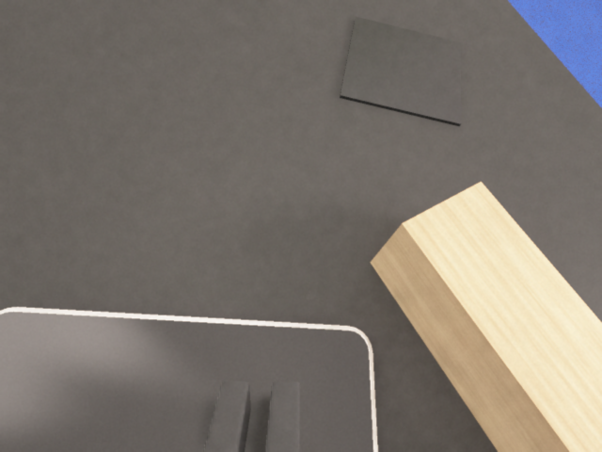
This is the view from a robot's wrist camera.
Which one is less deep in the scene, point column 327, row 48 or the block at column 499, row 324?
the block at column 499, row 324

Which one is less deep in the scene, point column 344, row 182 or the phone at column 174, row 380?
the phone at column 174, row 380

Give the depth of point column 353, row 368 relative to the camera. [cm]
about 15 centimeters

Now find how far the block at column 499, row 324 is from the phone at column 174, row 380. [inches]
about 5 inches

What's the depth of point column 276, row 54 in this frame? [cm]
about 23 centimeters

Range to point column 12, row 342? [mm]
about 138 millimeters

